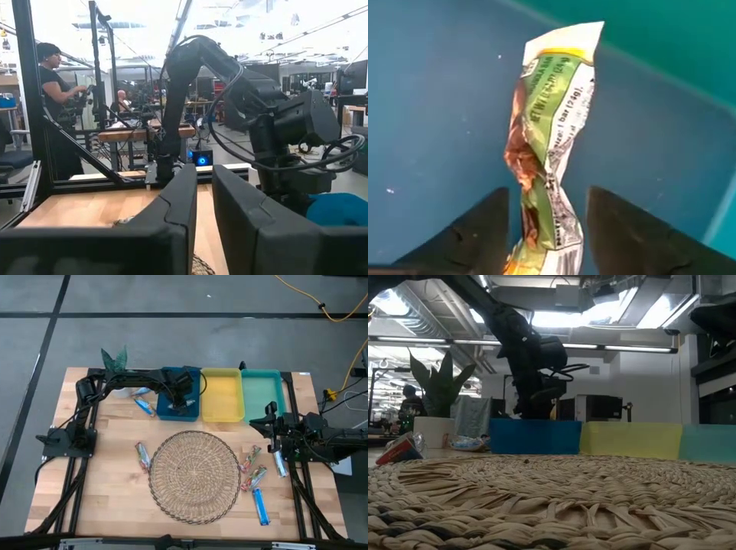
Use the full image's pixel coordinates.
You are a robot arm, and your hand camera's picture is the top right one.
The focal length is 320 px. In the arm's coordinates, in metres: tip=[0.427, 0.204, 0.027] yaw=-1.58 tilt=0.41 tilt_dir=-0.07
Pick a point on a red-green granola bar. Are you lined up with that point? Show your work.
Red-green granola bar: at (550, 111)
Where the gripper would land: (538, 201)
Error right in the picture ≈ 0.004 m
Error up in the picture ≈ 0.029 m
Picture right, in the arm's axes = (cos(yaw), sin(yaw)) = (cos(-1.58), sin(-1.58)) = (-0.009, -1.000)
Picture up, in the arm's axes = (-sin(yaw), cos(yaw)) = (1.000, -0.009)
Move = error right * picture right + error up * picture up = 0.004 * (-0.009, -1.000) + 0.029 * (1.000, -0.009) = (0.029, -0.004) m
New position = tip + move = (0.427, 0.204) + (0.029, -0.004) = (0.456, 0.200) m
Length of the move = sqrt(0.029^2 + (-0.004)^2) = 0.029 m
Lined up (within 0.02 m)? 0.029 >= 0.02, so no
